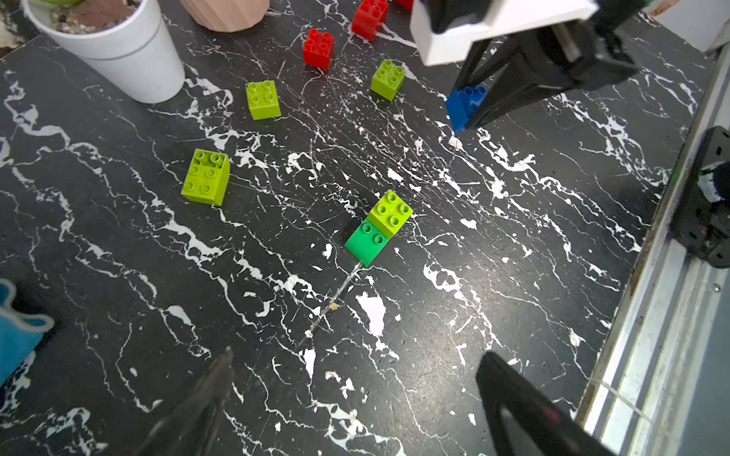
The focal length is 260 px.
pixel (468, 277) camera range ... 278 mm
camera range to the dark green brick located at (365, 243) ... 257 mm
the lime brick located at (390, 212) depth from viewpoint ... 246 mm
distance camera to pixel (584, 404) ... 259 mm
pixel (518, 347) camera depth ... 265 mm
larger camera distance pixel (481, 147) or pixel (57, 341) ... Pixel (481, 147)
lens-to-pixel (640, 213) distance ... 325 mm
